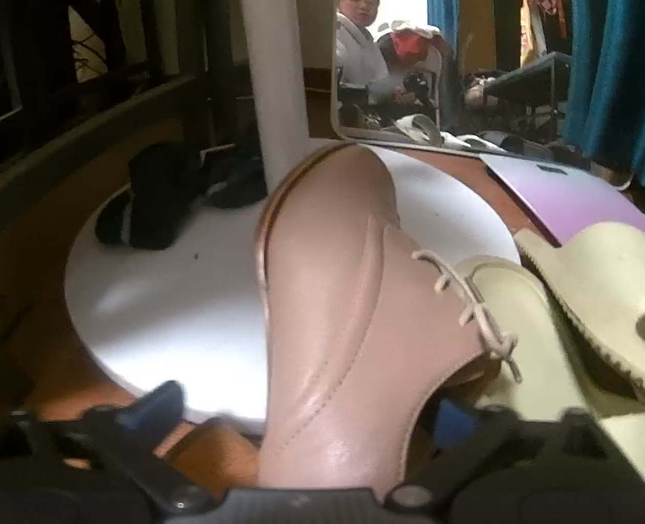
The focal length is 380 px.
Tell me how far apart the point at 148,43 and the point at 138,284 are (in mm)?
762

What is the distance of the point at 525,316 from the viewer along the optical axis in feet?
0.74

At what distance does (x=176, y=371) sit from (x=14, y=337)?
0.15 meters

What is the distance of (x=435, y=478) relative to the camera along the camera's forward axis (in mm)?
62

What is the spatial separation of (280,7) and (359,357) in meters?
0.24

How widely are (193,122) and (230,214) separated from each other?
0.20 meters

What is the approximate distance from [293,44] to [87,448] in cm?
27.8

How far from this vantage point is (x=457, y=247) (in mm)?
290

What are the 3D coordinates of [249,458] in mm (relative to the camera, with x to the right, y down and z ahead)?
(-31, 84, 145)

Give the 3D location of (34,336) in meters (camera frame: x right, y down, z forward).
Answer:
(-0.205, 0.049, 0.209)

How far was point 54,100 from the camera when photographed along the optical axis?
515 mm

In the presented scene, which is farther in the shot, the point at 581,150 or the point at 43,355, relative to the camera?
the point at 581,150

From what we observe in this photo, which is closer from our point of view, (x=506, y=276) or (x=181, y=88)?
(x=506, y=276)

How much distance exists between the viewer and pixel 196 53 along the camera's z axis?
1.275ft

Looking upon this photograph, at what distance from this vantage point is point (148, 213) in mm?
279

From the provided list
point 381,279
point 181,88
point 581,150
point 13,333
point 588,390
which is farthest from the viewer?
point 581,150

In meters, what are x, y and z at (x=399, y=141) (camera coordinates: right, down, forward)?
(0.114, -0.178, 0.531)

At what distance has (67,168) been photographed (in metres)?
0.22

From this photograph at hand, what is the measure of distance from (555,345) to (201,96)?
17.47 inches

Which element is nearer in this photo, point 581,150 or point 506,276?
point 506,276

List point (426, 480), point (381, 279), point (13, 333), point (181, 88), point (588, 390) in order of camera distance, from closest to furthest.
1. point (426, 480)
2. point (381, 279)
3. point (588, 390)
4. point (13, 333)
5. point (181, 88)

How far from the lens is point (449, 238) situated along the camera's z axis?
0.30 metres

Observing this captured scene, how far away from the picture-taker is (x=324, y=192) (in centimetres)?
18.2
